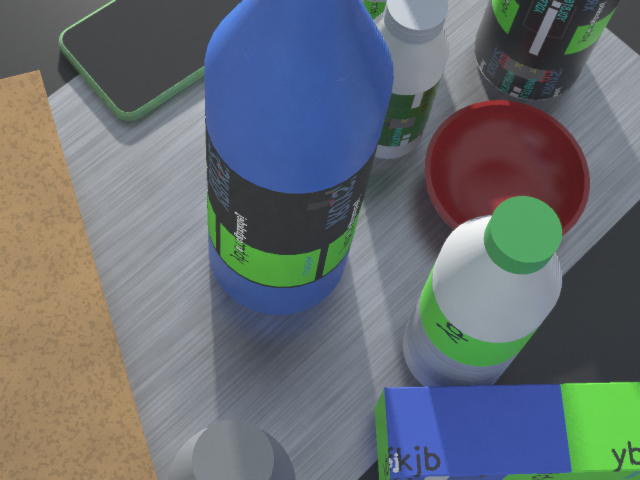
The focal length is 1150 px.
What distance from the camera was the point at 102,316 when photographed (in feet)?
1.74

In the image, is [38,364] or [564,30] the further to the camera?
[564,30]

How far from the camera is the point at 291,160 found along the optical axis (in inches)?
17.72

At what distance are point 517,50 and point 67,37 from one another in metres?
0.26

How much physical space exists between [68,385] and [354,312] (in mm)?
169

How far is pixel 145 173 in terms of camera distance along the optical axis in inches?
25.25

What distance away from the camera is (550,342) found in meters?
0.62

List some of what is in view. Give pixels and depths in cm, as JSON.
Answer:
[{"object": "bowl", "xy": [504, 163], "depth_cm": 65.8}]

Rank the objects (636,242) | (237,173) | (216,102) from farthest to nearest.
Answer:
(636,242) → (237,173) → (216,102)

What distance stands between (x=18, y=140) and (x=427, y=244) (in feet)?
0.74

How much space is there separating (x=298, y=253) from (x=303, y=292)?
0.06m

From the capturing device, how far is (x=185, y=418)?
58.8 centimetres

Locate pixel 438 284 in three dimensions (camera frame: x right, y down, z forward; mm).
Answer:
(53, 20, 515)

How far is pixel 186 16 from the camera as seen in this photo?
2.214 feet

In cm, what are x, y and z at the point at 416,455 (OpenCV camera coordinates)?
(4.6, 10.3, 55.0)

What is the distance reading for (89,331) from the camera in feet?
1.73

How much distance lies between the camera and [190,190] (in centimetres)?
63.9

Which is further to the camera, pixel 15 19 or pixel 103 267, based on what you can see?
pixel 15 19
